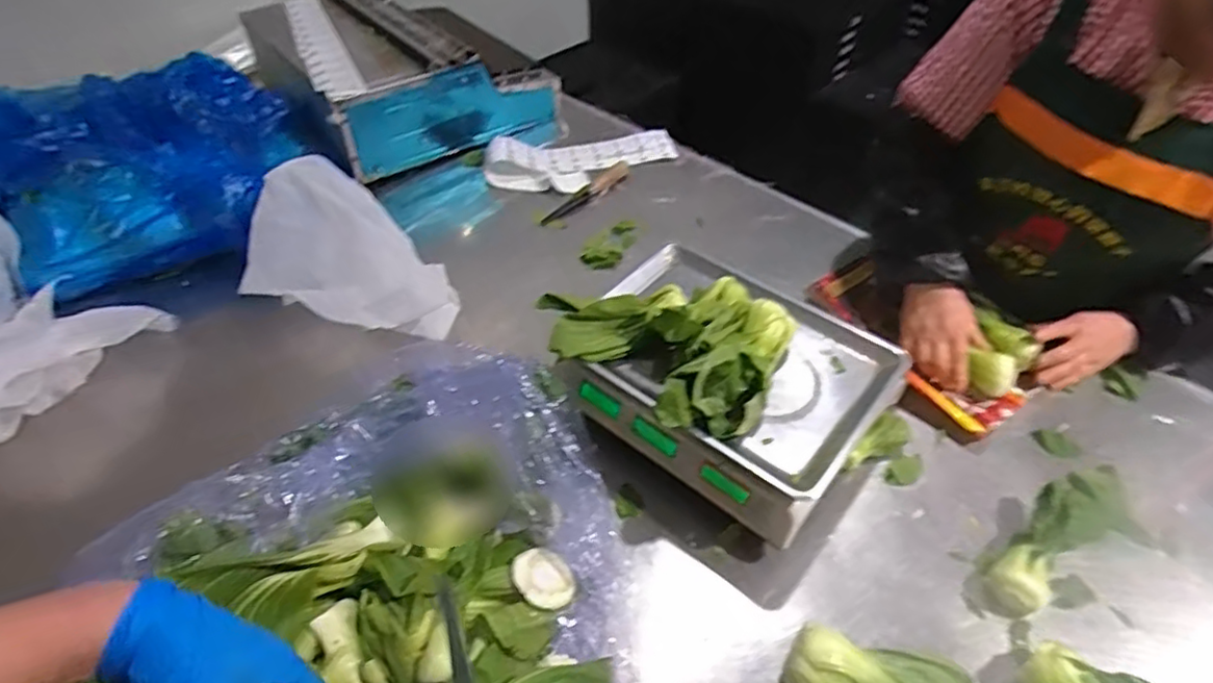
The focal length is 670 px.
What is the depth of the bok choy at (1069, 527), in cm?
70.1
